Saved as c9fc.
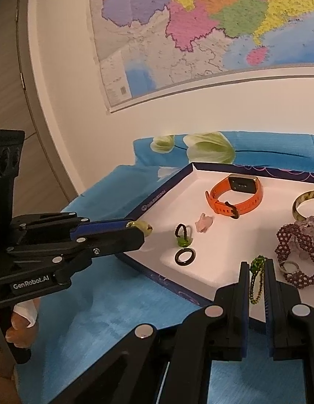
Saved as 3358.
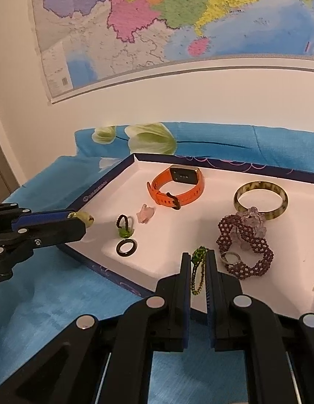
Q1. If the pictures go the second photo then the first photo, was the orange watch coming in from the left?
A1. yes

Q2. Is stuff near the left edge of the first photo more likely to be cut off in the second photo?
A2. yes

